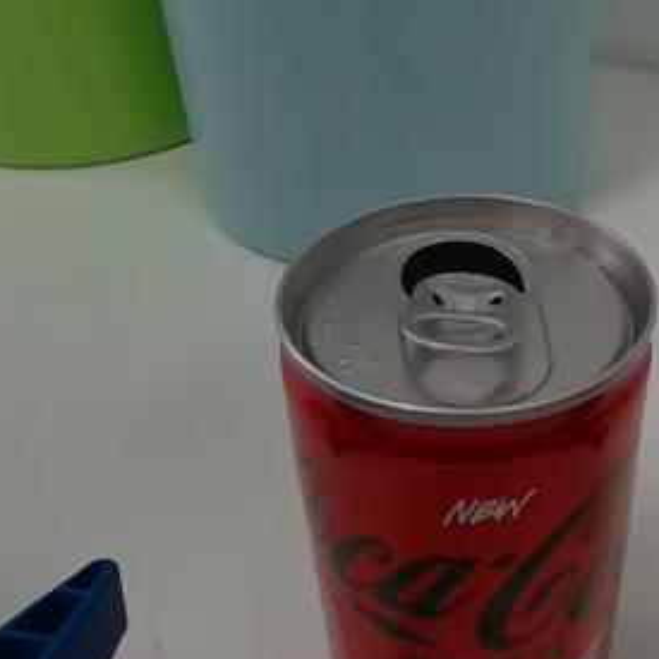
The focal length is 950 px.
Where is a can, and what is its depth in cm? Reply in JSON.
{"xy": [463, 430], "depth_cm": 11.4}
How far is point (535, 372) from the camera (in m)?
0.122
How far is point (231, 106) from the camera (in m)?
0.296
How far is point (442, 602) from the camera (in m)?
0.132
